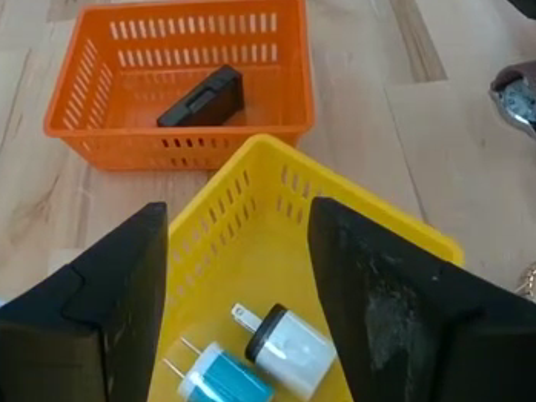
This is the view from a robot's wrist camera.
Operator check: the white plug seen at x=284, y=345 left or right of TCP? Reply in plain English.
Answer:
Aligning the TCP with the white plug seen at x=284, y=345 requires a shift to the right.
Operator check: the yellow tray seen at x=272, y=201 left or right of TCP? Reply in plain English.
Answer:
Aligning the TCP with the yellow tray seen at x=272, y=201 requires a shift to the right.
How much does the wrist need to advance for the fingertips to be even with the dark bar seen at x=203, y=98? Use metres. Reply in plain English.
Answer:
The fingertips would come level with the dark bar seen at x=203, y=98 after a forward move of 0.213 metres.
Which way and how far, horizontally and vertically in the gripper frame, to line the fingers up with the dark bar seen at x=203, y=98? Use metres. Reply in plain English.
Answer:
To center the dark bar seen at x=203, y=98 on the tool axis, the gripper moves 0.008 metres to the left and 0.031 metres down.
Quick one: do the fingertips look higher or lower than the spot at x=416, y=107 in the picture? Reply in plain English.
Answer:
The fingertips are lower in the picture.
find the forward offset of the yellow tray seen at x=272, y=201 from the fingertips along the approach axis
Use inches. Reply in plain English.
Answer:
The along-axis distance from the fingertips to the yellow tray seen at x=272, y=201 works out to 6.3 inches.
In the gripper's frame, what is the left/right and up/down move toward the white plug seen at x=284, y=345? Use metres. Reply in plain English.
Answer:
Aligning the claw with the white plug seen at x=284, y=345 in the tool frame takes 0.028 metres to the right and 0.109 metres down.
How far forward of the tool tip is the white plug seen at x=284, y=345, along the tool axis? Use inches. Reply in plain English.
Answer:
Projected onto the approach axis, the distance from the fingertips to the white plug seen at x=284, y=345 comes to 3.2 inches.
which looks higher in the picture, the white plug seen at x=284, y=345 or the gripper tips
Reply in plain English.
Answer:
In the picture, the gripper tips appear higher than the white plug seen at x=284, y=345.
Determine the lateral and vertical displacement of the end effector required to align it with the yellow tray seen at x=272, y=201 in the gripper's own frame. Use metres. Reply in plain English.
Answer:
The in-plane displacement from the gripper axis to the yellow tray seen at x=272, y=201 amounts to 0.032 metres to the right and 0.077 metres down.
